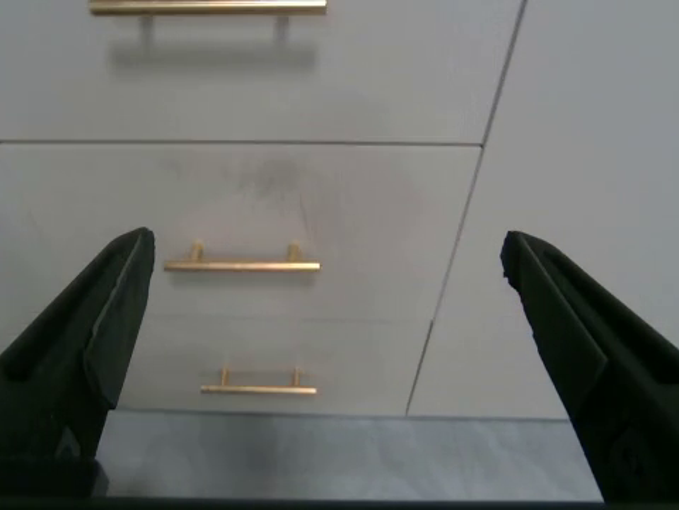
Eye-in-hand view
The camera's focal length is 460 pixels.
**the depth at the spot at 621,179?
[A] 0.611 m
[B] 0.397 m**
B

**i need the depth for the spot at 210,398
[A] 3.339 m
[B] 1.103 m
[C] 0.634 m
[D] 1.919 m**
C

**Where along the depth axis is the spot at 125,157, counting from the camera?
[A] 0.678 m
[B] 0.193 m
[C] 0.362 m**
C

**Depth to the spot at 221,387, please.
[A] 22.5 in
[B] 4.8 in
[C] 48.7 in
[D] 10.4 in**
A

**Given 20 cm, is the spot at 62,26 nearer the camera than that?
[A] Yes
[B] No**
B

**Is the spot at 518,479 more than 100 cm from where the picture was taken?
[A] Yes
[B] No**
B

